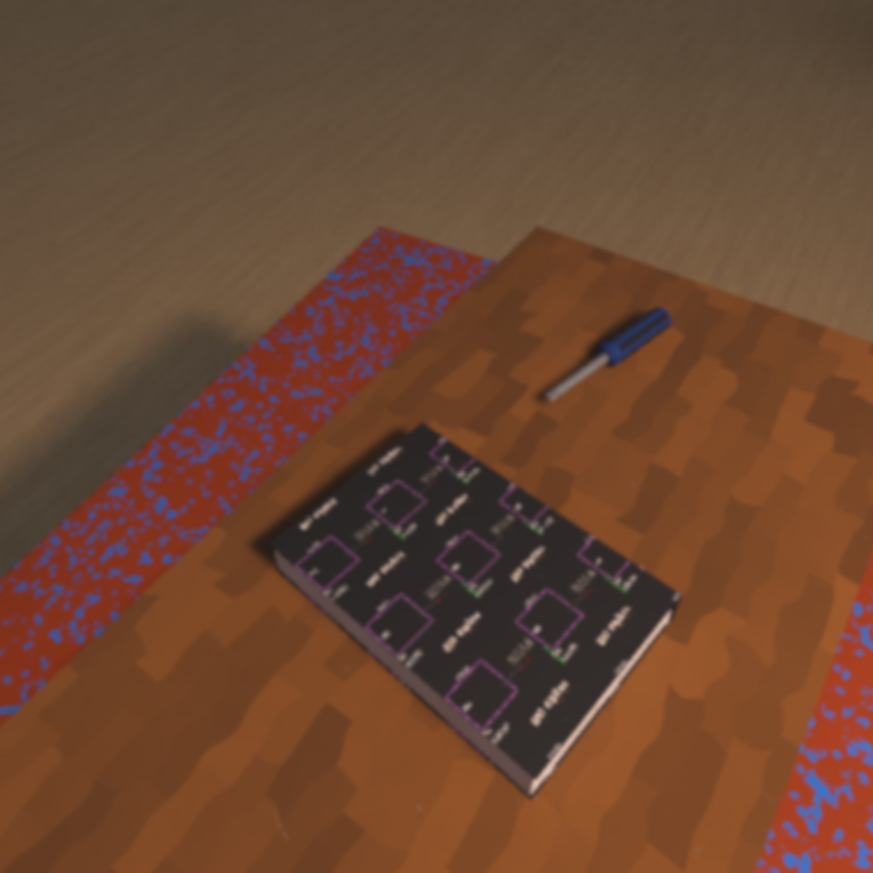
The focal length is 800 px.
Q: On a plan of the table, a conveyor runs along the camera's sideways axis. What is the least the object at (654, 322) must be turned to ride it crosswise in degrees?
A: 47
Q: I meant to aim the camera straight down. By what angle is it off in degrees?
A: 42
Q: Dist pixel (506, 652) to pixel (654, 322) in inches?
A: 12.9
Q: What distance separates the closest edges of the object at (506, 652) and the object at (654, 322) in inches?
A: 3.7
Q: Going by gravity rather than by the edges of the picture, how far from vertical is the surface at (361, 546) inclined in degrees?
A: 90
